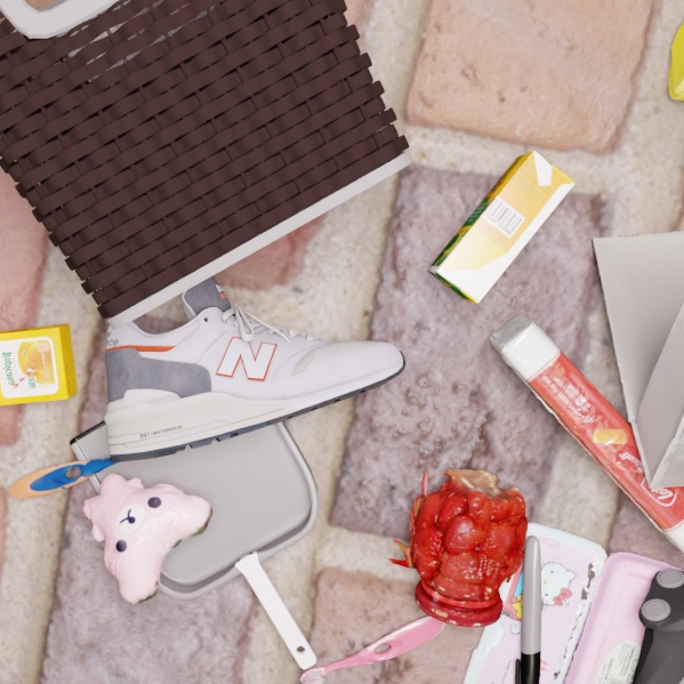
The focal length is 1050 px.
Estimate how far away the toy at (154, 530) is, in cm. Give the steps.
Edge pixels: (201, 497), (123, 599)
Physical size across the line of sight ≈ 10.2 cm
Apparent size = sqrt((201 - 123)^2 + (599 - 497)^2) = 128 px
Distance = focal length * physical size / apparent size = 1050 * 10.2 / 128 = 83.7 cm
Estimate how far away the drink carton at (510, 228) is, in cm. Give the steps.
Edge pixels: (552, 164), (452, 289)
Physical size across the line of sight ≈ 12.5 cm
Apparent size = sqrt((552 - 452)^2 + (289 - 164)^2) = 160 px
Distance = focal length * physical size / apparent size = 1050 * 12.5 / 160 = 82.0 cm
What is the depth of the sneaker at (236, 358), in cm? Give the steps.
Edge pixels: (107, 441), (399, 350)
Physical size across the line of sight ≈ 23.6 cm
Apparent size = sqrt((399 - 107)^2 + (441 - 350)^2) = 306 px
Distance = focal length * physical size / apparent size = 1050 * 23.6 / 306 = 81.0 cm
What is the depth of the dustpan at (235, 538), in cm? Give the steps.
Edge pixels: (91, 482), (315, 482)
Physical size across the line of sight ≈ 18.5 cm
Apparent size = 315 - 91 = 224 px
Distance = focal length * physical size / apparent size = 1050 * 18.5 / 224 = 86.7 cm
